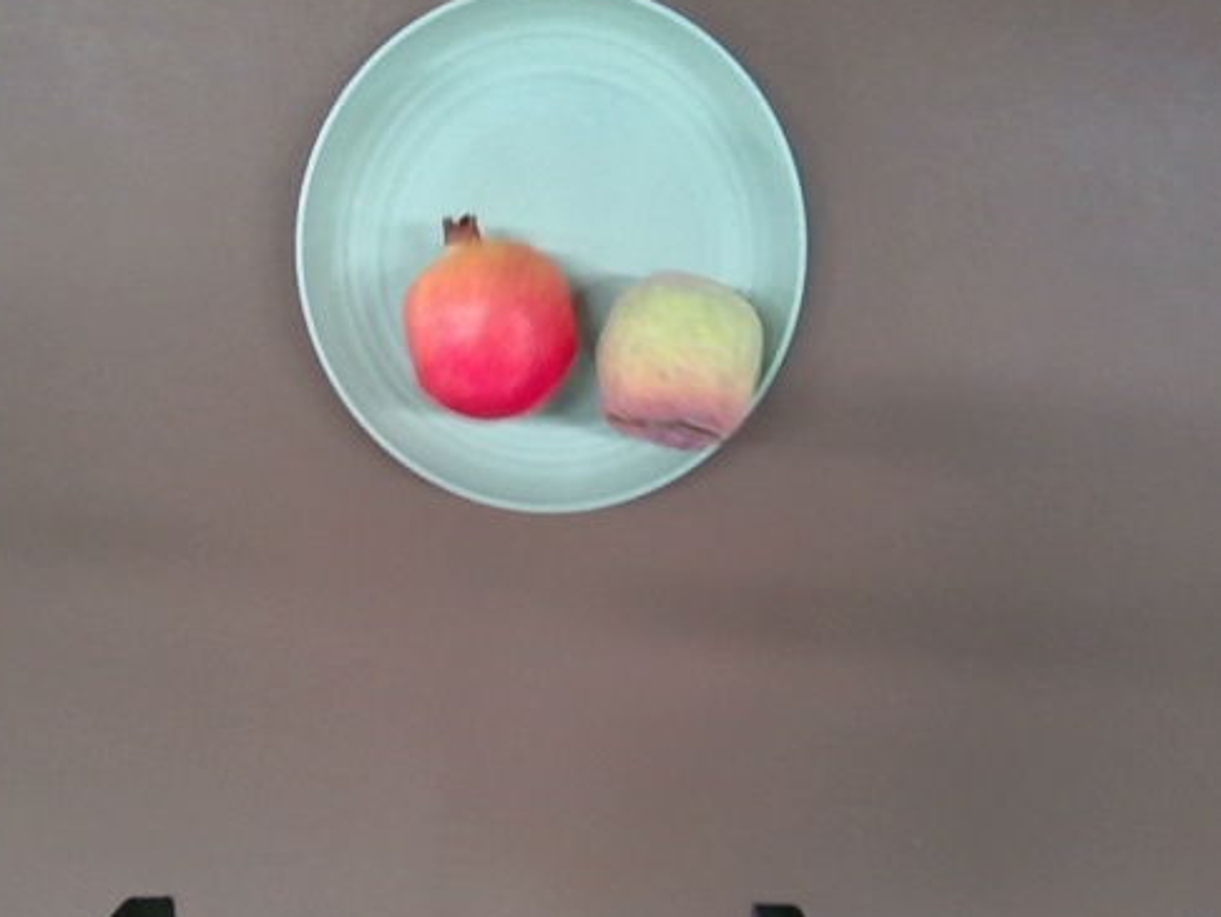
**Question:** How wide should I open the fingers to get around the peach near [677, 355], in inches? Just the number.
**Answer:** 2.8

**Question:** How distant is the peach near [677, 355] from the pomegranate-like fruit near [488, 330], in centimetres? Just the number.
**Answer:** 8.0

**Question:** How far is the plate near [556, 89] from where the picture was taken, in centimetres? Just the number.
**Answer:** 42.7

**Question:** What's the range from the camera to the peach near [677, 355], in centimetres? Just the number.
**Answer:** 40.5

